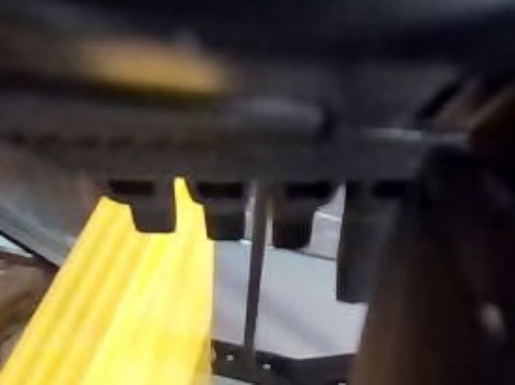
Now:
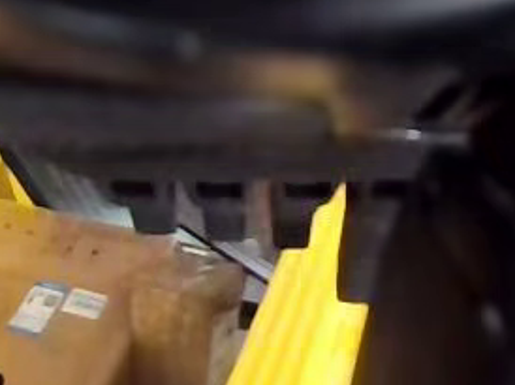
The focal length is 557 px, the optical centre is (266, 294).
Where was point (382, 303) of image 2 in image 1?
on the gripper
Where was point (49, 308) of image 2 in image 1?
out of view
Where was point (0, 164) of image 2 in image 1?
out of view
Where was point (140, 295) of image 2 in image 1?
out of view
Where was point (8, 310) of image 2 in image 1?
out of view
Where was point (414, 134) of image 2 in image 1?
on the gripper
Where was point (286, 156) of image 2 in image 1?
on the gripper
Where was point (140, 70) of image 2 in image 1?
on the gripper
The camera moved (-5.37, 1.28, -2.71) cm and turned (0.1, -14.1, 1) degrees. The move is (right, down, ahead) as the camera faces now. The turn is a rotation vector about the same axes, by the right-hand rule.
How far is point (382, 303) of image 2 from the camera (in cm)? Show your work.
Same point in image 1: it moves with the camera, so can't triangulate
Depth by eye ≈ 6.9 cm
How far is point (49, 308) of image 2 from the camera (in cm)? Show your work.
Same point in image 1: out of view, so can't triangulate
Depth by eye ≈ 59.6 cm
